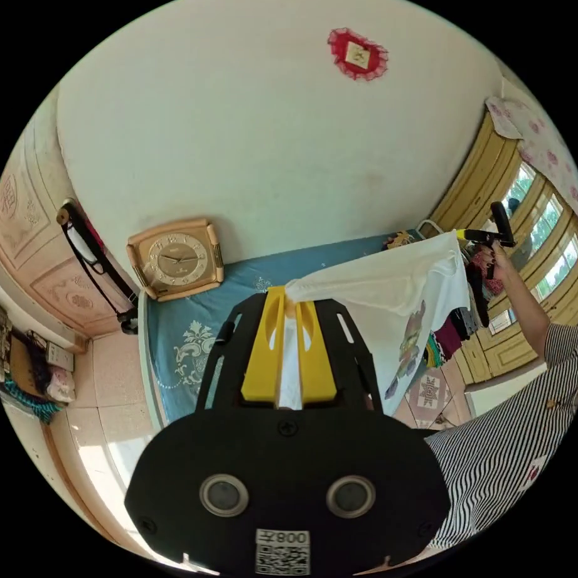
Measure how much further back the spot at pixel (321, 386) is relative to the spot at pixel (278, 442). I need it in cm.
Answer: around 2.3 cm
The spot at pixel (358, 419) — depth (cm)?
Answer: around 4.7 cm
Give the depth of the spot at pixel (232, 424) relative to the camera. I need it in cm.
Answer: around 4.5 cm
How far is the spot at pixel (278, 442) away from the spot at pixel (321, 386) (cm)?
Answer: around 2.9 cm
